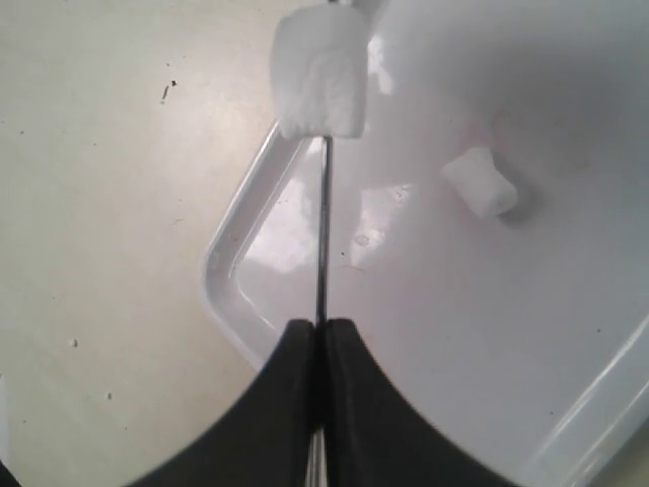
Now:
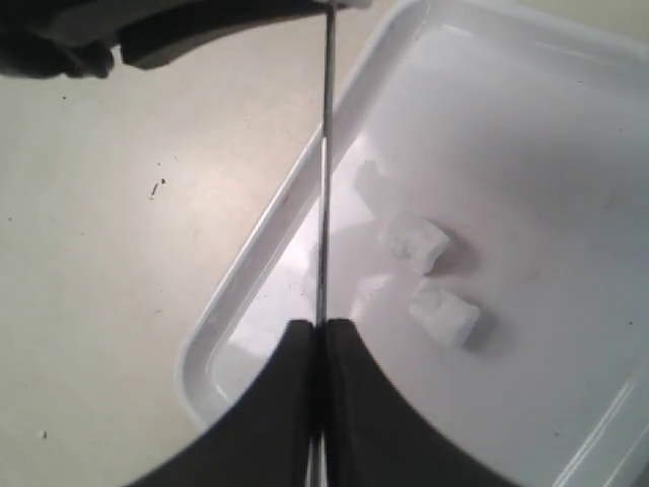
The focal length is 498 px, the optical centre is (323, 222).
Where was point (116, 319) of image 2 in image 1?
[135, 229]
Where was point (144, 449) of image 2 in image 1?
[172, 354]
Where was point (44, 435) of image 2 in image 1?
[74, 344]
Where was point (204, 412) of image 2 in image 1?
[230, 317]
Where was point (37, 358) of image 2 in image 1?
[61, 271]
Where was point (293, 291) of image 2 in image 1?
[316, 194]
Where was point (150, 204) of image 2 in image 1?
[162, 109]
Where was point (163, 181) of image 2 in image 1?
[174, 83]
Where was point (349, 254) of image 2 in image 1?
[375, 152]
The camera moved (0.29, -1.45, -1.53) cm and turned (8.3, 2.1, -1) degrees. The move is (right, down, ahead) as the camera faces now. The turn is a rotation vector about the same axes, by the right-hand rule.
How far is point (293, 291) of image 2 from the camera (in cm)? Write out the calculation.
Match in image 1: (316, 194)
Lens distortion: small
With the camera's turn undone = (316, 194) rotated by (-8.3, -2.1, 1) degrees = (298, 266)
Parallax in y = 266 - 291 = -25 px
Pixels from centre = 266 - 222 = 44 px
Depth = (focal length · move down - pixels from centre · move ahead) / parallax = (498 · (-1.45) - 44 · (-1.53)) / (-25) = (-722.1 - (-67.32)) / (-25) = -654.78 / (-25) = 26.2 cm
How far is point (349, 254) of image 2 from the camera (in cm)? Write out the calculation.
Match in image 1: (375, 152)
Lens distortion: small
With the camera's turn undone = (375, 152) rotated by (-8.3, -2.1, 1) degrees = (357, 225)
Parallax in y = 225 - 254 = -29 px
Pixels from centre = 225 - 222 = 3 px
Depth = (focal length · move down - pixels from centre · move ahead) / parallax = (498 · (-1.45) - 3 · (-1.53)) / (-29) = (-722.1 - (-4.59)) / (-29) = -717.51 / (-29) = 24.7 cm
